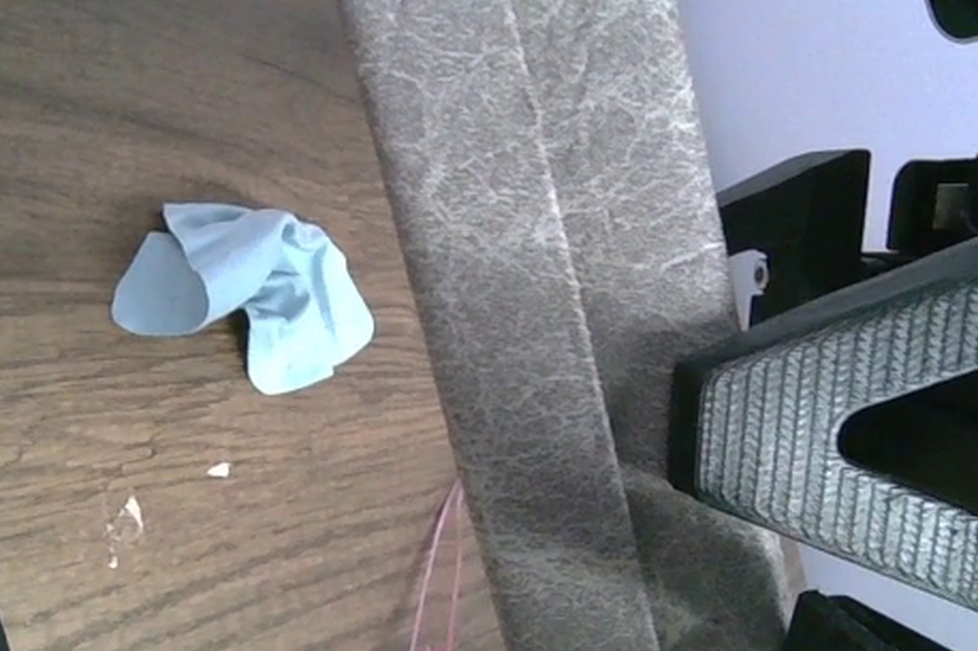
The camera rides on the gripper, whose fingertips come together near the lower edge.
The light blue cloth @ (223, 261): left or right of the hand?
Left!
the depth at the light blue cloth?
0.271m, roughly.
